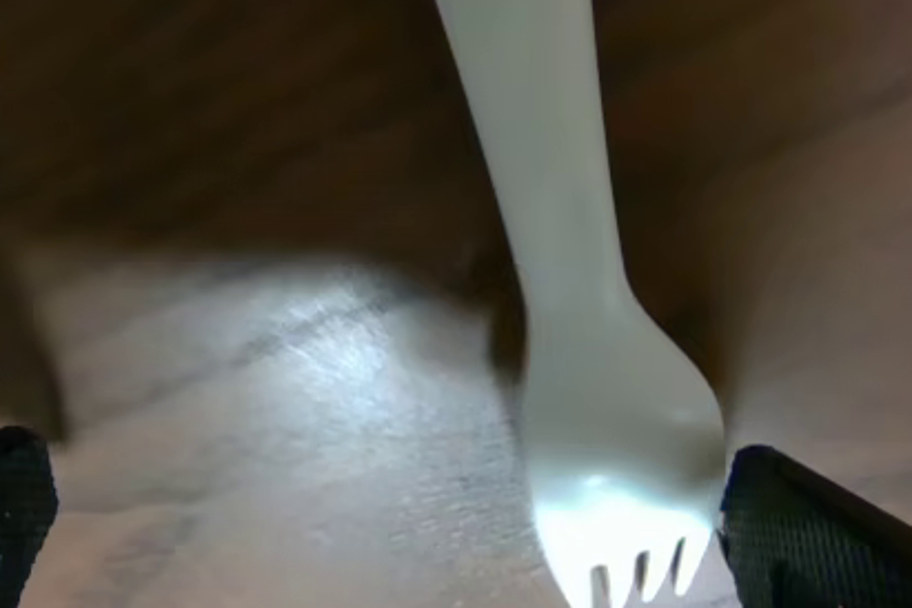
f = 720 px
Say the move that gets the fingers lined up with the white plastic fork located at x=622, y=422. Give it in centimeters. Positive means left and up.
Answer: [-3.1, +1.0]
